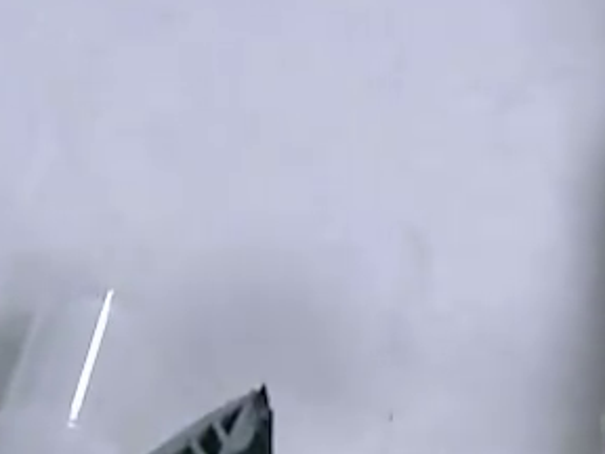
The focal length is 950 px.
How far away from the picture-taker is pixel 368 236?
0.642 feet

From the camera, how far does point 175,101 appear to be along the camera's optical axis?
0.204 metres

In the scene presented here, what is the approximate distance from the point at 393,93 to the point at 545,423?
0.080 m

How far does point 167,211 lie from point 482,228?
66mm

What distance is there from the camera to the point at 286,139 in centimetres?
20.4

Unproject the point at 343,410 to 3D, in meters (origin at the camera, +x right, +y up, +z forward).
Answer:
(0.008, -0.035, 0.178)

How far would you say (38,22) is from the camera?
0.208m

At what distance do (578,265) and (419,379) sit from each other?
4.5 cm

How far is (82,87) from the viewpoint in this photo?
0.202 meters

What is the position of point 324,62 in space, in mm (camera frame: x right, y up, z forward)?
(5, 37, 215)

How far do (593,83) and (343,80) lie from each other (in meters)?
0.060

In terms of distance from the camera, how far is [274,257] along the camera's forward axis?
0.190 metres

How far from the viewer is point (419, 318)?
18.9 cm

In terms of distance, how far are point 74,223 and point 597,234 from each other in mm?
110

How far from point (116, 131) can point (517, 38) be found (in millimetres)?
97

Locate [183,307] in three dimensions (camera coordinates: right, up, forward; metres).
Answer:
(-0.023, -0.016, 0.182)

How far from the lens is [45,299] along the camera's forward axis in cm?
17.8

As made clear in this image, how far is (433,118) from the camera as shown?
212 mm
